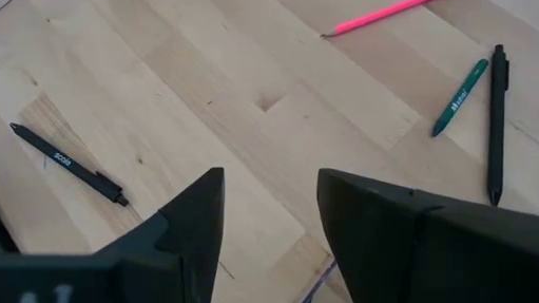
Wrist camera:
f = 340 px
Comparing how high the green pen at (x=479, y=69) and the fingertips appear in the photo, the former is higher.
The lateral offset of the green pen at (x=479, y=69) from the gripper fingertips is 20 cm right.
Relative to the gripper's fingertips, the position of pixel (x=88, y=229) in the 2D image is lower.
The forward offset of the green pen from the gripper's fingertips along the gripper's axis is 21 cm.
